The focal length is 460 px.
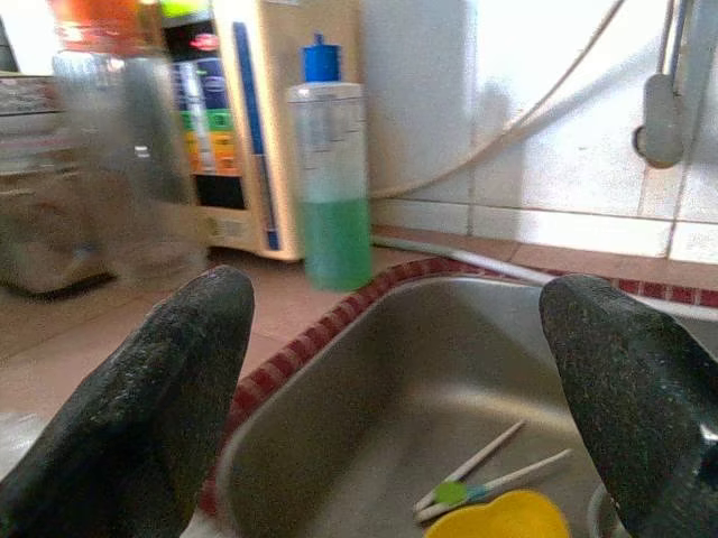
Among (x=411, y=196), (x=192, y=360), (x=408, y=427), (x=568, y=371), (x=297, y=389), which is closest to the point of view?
(x=192, y=360)

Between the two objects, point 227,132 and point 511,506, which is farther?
point 227,132

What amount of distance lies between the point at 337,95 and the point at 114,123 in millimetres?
198

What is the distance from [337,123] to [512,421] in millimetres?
330

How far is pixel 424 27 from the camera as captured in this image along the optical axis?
18.34 inches

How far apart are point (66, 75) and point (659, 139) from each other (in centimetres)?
47.4

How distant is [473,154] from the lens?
18.44 inches

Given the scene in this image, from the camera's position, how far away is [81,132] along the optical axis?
39.4 cm

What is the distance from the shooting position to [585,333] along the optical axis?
3.29 inches

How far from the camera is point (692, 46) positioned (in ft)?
1.18

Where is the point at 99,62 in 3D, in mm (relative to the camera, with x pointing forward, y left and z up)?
(359, 210, 163)

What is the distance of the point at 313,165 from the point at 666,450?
0.33 m

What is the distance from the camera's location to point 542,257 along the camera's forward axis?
1.473 feet

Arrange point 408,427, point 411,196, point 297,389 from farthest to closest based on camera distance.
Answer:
point 411,196 → point 408,427 → point 297,389

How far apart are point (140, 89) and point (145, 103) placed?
12 mm

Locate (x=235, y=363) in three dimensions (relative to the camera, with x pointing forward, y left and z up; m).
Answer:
(0.085, 0.024, -0.019)

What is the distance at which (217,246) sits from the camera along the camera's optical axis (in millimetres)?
467

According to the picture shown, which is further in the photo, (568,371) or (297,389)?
(297,389)

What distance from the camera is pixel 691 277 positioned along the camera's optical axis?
0.39 metres

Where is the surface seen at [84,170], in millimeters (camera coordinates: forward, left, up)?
(410, 253, 86)

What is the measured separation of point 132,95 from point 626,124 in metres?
0.44

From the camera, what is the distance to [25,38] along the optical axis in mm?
535

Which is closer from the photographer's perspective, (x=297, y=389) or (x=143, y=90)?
(x=297, y=389)
